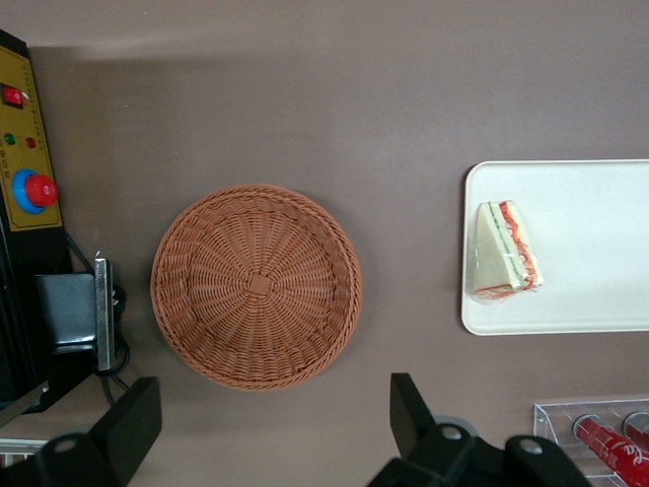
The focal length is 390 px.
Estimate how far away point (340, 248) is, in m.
0.539
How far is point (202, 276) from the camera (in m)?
0.583
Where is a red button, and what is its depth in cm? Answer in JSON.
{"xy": [37, 191], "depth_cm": 50.0}
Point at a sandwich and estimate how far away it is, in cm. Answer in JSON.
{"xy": [503, 252], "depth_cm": 52.4}
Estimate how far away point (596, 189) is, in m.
0.589
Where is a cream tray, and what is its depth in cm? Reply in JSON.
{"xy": [588, 244], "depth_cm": 60.0}
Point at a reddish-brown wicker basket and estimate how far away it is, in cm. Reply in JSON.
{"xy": [256, 286], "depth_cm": 58.2}
